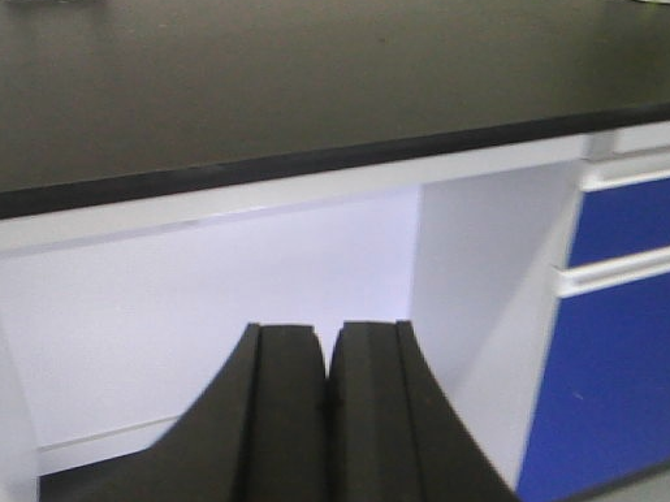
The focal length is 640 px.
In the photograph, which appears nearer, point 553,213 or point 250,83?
point 250,83

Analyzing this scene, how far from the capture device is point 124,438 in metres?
1.155

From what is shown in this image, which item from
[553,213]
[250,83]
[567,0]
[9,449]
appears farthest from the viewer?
[567,0]

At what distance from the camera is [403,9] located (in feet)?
3.151

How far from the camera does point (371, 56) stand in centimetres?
77.9

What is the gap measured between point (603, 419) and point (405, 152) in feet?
2.023

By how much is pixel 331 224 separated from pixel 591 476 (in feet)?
1.892

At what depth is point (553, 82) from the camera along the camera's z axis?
27.33 inches

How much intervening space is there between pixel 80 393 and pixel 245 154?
0.703m

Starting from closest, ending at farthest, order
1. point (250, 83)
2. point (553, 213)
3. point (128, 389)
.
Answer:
point (250, 83) → point (553, 213) → point (128, 389)

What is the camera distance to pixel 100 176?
0.498 meters

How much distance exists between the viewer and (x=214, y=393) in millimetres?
98

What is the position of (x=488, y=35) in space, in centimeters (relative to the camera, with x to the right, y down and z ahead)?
(20.6, -28.9, 84.6)

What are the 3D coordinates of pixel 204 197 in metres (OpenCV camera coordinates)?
(-0.111, -0.046, 0.539)

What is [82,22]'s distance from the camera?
0.875 metres

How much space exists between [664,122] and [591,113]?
0.106 meters

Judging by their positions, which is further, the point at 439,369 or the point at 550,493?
the point at 439,369

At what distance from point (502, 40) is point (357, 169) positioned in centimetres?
37.7

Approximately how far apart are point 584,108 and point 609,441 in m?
0.605

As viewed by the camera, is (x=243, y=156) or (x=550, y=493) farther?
(x=550, y=493)

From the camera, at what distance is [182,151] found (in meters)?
0.541

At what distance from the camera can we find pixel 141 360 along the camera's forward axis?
107.5 cm

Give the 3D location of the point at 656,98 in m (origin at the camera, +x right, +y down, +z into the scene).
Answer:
(0.335, -0.160, 0.665)
